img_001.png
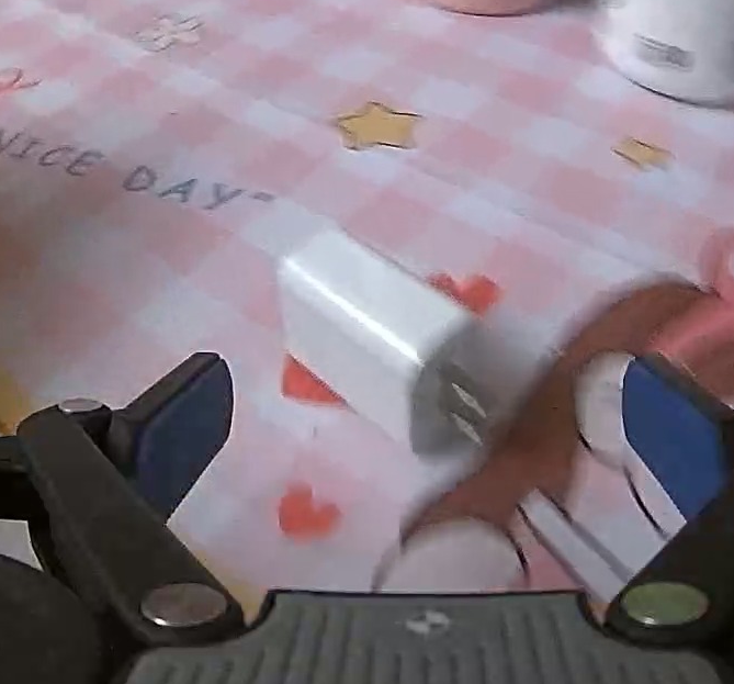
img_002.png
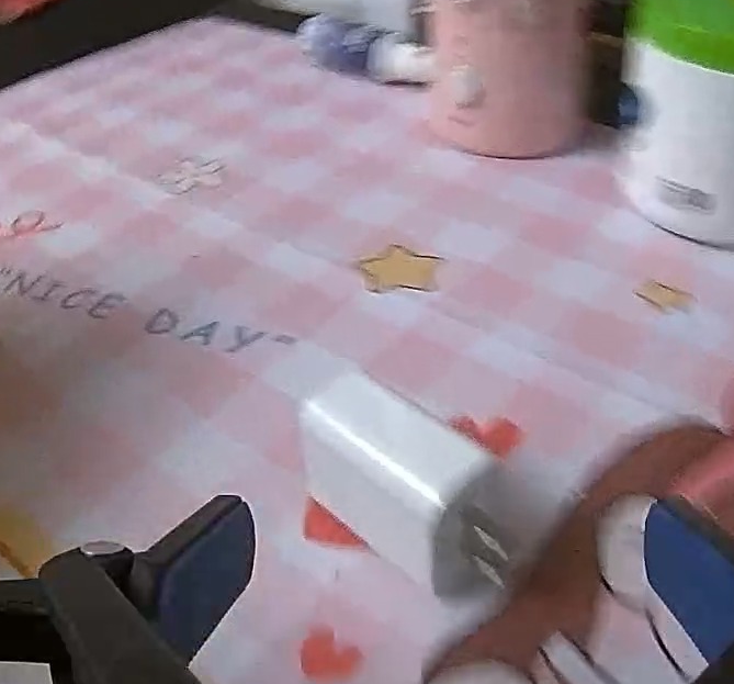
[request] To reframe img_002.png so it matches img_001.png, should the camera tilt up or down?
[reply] Down.
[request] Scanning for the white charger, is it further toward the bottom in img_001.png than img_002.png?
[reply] No.
